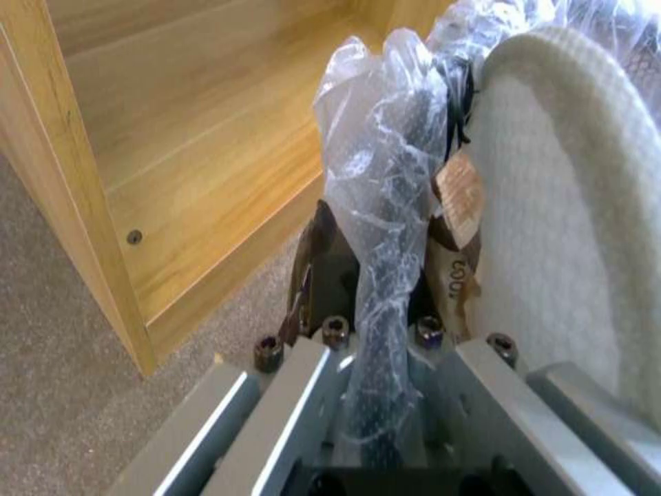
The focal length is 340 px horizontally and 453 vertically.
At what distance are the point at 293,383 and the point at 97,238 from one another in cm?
19.7

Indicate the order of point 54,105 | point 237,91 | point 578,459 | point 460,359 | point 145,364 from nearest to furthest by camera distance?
point 578,459 → point 460,359 → point 54,105 → point 145,364 → point 237,91

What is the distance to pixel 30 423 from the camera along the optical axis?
33.1cm

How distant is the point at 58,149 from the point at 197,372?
263 mm

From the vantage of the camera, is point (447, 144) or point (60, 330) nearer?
point (447, 144)

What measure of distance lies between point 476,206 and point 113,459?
15.17 inches

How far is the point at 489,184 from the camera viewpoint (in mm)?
120

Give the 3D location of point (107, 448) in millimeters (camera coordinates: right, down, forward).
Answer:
(-226, 151, 338)

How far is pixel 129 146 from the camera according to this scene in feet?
1.258

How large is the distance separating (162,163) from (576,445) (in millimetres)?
416

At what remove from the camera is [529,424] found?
7.1cm

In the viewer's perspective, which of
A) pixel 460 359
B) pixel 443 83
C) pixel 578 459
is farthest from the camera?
pixel 443 83

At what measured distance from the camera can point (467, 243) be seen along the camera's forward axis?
0.125 meters

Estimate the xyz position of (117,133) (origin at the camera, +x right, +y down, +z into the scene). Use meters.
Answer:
(-0.247, -0.102, 0.386)

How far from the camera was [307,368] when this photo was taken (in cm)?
8.7

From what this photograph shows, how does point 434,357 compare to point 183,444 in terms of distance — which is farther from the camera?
point 434,357

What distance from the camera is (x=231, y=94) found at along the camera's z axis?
0.469m

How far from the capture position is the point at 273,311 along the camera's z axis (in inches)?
17.72

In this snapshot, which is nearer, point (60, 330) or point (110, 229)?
point (110, 229)

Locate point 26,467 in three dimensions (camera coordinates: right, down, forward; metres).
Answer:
(-0.289, 0.155, 0.316)

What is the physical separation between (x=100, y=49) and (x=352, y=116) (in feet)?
1.511

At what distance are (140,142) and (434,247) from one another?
38.3cm

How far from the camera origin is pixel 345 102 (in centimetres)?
12.7
